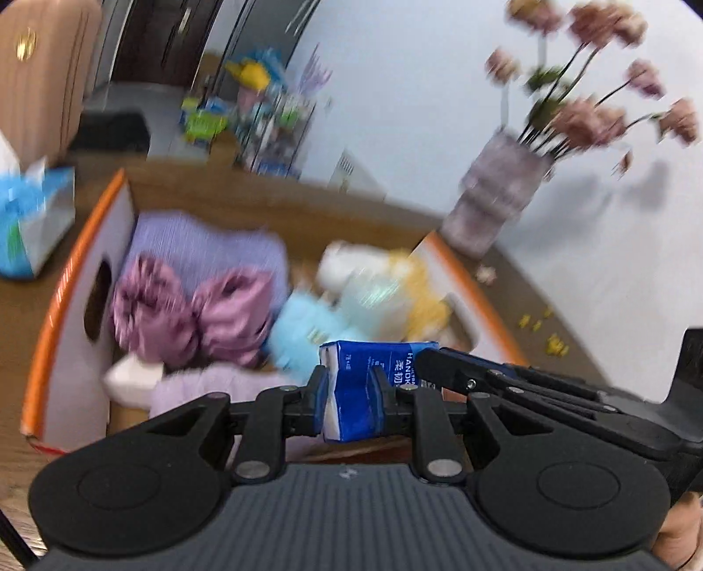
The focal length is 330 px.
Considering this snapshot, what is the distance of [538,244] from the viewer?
67.8 centimetres

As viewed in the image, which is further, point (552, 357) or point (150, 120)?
point (150, 120)

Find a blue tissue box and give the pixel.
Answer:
(31, 224)

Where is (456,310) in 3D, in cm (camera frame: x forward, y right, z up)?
(32.0, 10.8, -1.8)

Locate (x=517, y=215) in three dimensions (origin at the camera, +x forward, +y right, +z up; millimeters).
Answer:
(542, 312, 144)

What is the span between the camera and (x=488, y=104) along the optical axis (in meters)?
0.793

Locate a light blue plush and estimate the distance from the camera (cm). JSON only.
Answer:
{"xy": [303, 329], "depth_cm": 22.0}

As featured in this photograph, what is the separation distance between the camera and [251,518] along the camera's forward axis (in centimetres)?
4.4

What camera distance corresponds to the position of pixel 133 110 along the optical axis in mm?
706

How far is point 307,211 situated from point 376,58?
141.1cm

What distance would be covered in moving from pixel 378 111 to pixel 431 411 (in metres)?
1.406

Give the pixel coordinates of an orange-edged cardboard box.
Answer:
[66,281]

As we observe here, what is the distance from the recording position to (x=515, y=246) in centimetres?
73.0

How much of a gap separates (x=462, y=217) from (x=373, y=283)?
1.261 feet

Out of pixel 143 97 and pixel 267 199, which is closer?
pixel 267 199

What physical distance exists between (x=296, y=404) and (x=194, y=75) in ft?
15.197

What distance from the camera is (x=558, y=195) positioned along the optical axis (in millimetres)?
624

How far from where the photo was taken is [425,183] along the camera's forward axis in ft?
3.323

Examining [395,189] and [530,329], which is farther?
[395,189]

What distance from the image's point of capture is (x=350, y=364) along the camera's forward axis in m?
0.155
